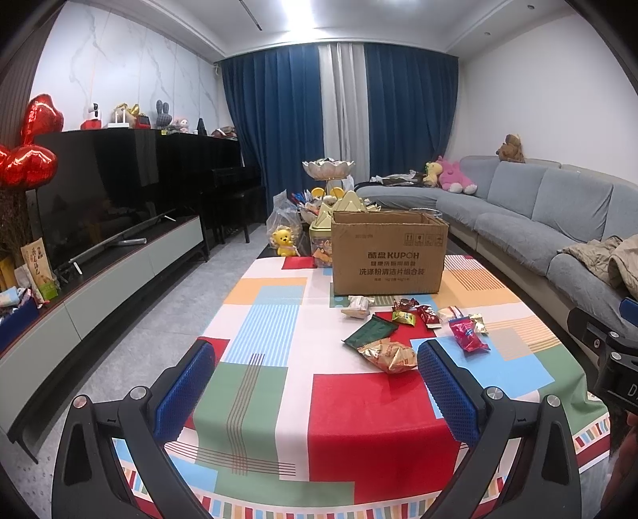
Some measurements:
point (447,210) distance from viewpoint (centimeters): 176
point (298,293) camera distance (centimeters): 53
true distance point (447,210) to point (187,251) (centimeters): 205
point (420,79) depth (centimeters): 216
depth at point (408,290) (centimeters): 49
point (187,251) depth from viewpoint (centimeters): 162
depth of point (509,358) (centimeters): 29
